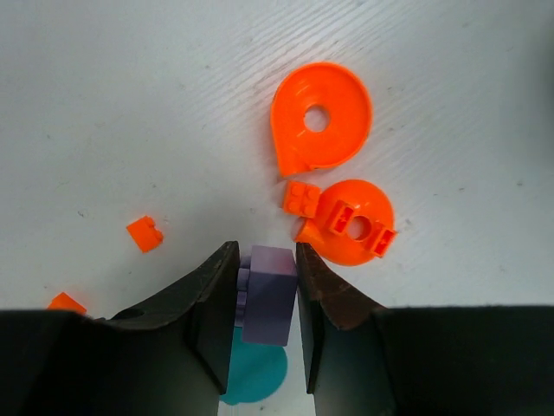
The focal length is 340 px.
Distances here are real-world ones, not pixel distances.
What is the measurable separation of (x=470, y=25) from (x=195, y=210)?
170mm

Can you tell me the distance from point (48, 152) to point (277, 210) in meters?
0.116

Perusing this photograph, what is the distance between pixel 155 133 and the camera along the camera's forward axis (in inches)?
6.56

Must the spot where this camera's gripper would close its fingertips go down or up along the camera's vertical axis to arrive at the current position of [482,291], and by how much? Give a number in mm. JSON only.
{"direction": "down", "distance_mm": 30}

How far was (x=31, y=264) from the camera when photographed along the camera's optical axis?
0.562ft

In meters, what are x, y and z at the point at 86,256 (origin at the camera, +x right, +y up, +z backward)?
(-0.100, -0.022, -0.173)

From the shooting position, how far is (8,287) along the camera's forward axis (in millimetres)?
172

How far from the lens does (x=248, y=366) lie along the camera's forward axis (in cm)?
15.6

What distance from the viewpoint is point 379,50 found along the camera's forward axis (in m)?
0.170

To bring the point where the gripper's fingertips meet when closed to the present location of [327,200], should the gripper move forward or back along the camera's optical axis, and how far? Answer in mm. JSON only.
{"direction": "forward", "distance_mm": 24}

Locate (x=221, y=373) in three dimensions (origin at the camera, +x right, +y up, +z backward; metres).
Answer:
(-0.016, -0.045, -0.095)

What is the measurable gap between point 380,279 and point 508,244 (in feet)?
0.257

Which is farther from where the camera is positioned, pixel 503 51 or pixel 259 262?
pixel 503 51

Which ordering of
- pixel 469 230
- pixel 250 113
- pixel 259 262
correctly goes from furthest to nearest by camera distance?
pixel 469 230, pixel 250 113, pixel 259 262

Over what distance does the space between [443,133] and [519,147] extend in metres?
0.046

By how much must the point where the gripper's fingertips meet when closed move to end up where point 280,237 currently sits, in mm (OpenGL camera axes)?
(6, 3, -32)

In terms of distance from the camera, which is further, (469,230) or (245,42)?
(469,230)

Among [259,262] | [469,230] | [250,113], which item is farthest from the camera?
[469,230]

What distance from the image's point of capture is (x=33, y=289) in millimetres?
174

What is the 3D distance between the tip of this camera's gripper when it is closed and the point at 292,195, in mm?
32

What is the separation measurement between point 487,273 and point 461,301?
0.072 feet

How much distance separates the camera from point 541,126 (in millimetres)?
185

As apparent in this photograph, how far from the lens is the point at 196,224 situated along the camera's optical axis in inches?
6.93

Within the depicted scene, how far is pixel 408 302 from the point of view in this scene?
0.195 metres

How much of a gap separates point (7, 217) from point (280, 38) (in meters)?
0.162

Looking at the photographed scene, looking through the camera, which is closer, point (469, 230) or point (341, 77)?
point (341, 77)

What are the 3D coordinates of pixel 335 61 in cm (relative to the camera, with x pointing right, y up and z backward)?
(2.8, 7.6, -16.9)
